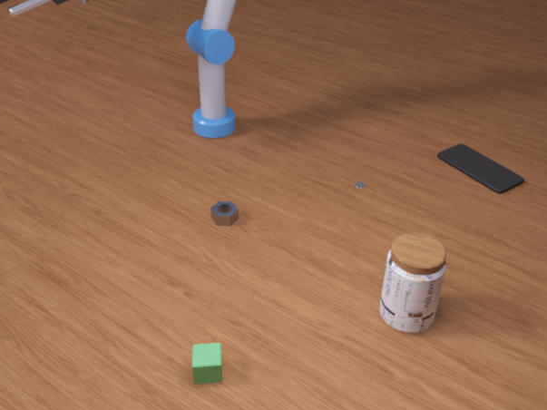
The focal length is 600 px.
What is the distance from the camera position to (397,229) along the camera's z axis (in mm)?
960

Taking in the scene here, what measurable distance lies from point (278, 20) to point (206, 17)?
69.4 cm

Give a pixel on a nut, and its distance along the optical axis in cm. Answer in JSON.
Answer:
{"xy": [224, 213], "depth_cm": 95.4}

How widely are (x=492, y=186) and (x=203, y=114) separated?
553 millimetres

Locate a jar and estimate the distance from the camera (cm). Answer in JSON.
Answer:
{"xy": [413, 282], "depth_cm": 72.9}

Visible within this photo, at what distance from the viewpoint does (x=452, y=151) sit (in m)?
1.136

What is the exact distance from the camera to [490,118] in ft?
4.143

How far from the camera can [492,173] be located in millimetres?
1077

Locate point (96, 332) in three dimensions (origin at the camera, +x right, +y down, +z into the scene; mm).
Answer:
(-227, 163, 784)

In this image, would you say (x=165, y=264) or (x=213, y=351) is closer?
(x=213, y=351)

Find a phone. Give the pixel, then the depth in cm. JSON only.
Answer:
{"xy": [481, 169], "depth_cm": 108.9}

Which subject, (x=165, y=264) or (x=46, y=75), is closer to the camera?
(x=165, y=264)

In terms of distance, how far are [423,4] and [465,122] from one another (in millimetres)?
755

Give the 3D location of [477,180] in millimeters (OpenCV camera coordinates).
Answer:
(364, -45, 1066)

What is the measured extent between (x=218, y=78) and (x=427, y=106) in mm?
475

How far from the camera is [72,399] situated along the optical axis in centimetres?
70.4

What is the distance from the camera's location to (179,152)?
1136mm

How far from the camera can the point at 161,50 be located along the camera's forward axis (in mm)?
1530

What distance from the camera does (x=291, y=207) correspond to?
39.51 inches

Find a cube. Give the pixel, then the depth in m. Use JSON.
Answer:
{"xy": [207, 363], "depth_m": 0.704}
